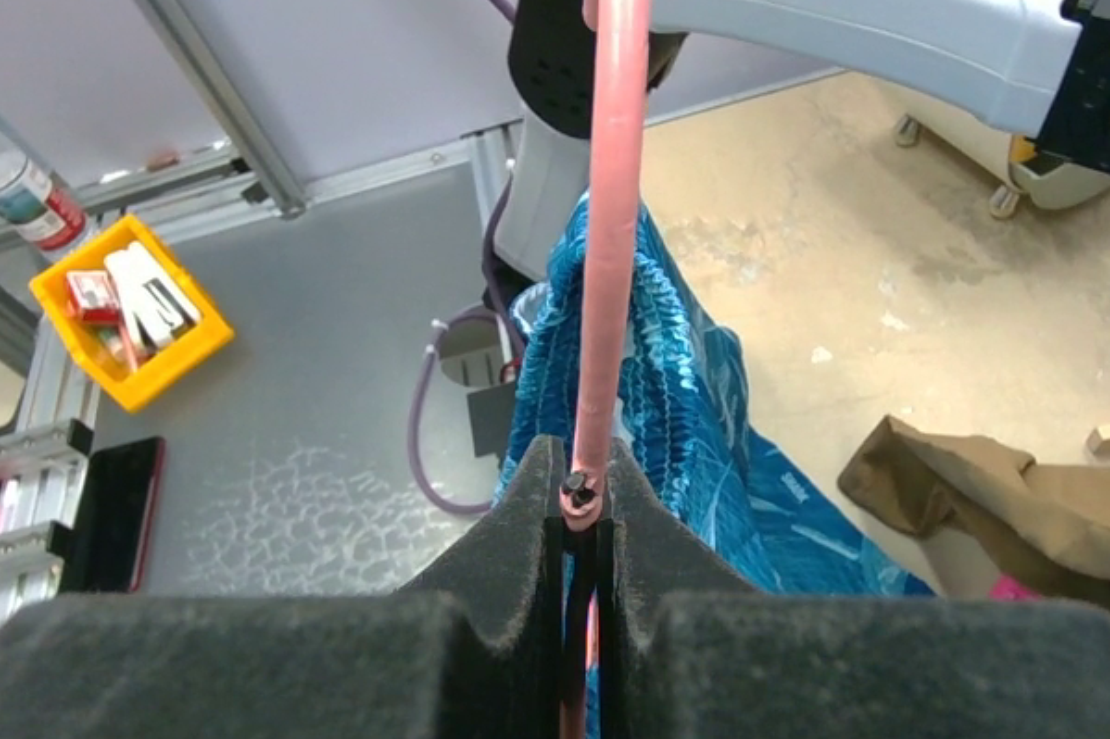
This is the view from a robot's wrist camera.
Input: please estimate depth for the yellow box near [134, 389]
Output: around 75.7 centimeters
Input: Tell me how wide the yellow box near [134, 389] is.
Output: around 12.5 centimeters
